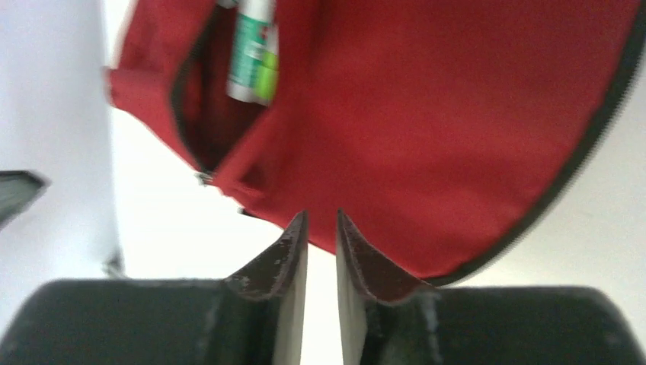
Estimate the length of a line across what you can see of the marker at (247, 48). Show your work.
True span ≈ 2.2 cm
Edges: (233, 47), (264, 51)
Span in the image = √((264 − 233)² + (51 − 47)²) = 31 px
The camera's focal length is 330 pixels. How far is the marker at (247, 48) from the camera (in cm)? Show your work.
Depth = focal length × true span / span in the image = 330 × 2.2 / 31 = 23.4 cm
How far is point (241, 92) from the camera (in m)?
0.235
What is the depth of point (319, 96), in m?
0.240
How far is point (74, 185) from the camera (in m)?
0.588
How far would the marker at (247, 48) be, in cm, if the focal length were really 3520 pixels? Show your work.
Depth = focal length × true span / span in the image = 3520 × 2.2 / 31 = 249.8 cm
